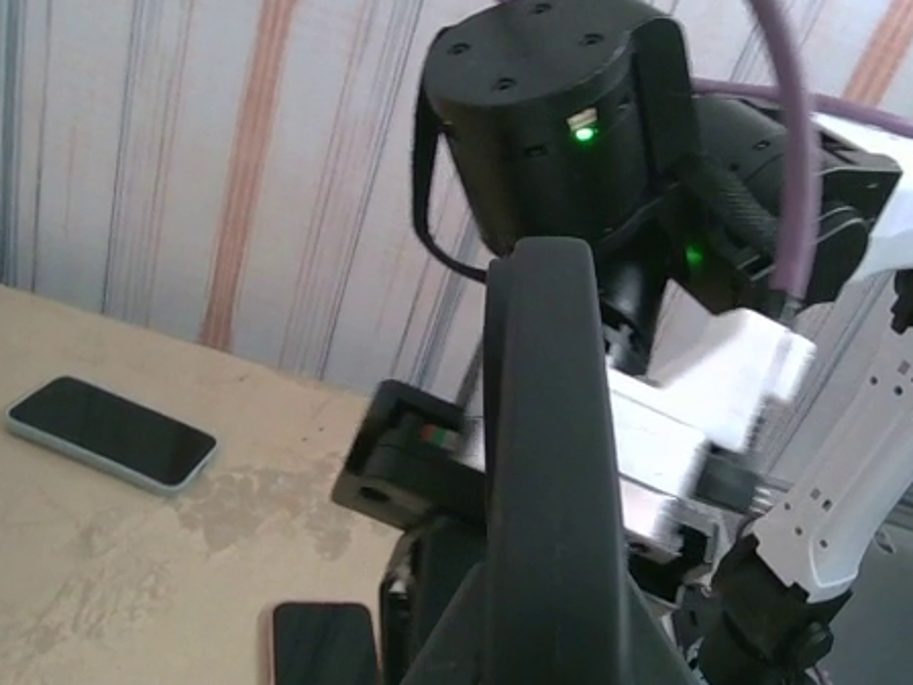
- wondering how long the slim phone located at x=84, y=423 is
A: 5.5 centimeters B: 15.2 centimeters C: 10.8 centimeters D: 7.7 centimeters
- B
